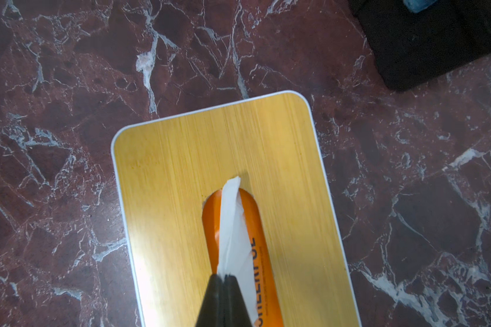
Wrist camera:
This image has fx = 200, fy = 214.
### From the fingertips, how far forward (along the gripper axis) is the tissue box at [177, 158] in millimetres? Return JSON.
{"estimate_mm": 52}

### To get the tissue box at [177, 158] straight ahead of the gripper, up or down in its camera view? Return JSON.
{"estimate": "up"}

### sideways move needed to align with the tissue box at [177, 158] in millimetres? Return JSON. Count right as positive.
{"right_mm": -31}

